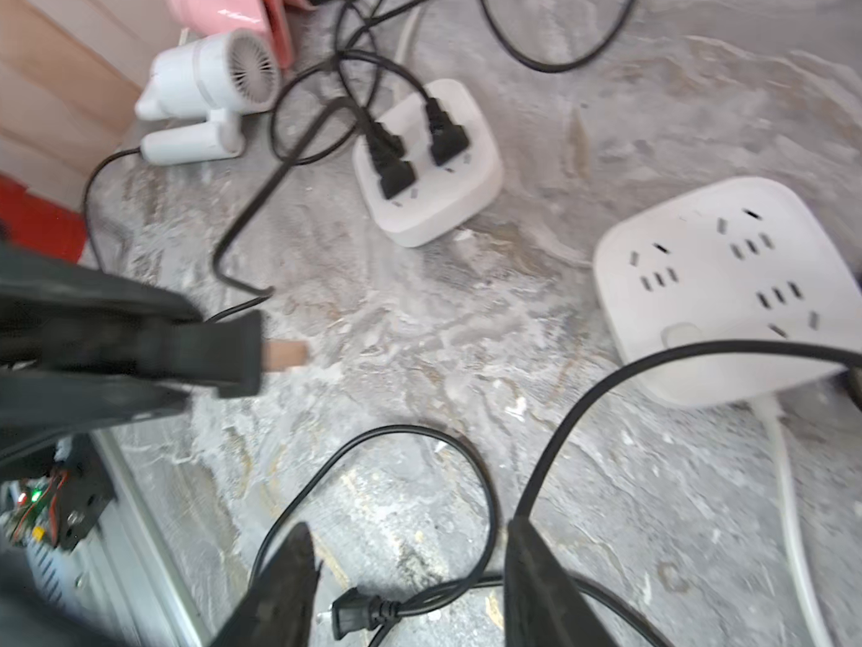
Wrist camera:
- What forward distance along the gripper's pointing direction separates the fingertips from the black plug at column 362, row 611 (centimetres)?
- Roughly 8.1 centimetres.
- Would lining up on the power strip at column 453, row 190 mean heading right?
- yes
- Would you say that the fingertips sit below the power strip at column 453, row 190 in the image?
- Yes.
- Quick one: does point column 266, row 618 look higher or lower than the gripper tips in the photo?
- Lower.
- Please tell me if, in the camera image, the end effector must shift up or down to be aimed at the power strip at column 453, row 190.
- Up.
